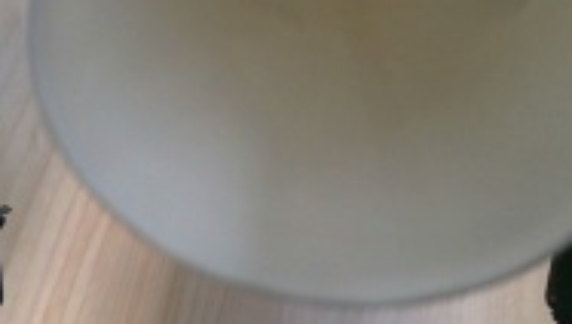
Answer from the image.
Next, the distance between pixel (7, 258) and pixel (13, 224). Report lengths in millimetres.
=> 11 mm.
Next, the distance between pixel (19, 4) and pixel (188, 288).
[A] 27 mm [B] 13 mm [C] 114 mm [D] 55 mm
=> C
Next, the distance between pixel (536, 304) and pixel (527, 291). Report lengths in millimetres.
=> 5 mm.
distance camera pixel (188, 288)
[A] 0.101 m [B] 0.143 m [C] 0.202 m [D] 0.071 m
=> C
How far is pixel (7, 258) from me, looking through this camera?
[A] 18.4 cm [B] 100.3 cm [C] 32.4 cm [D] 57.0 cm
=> A
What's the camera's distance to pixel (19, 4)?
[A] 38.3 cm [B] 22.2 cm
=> B
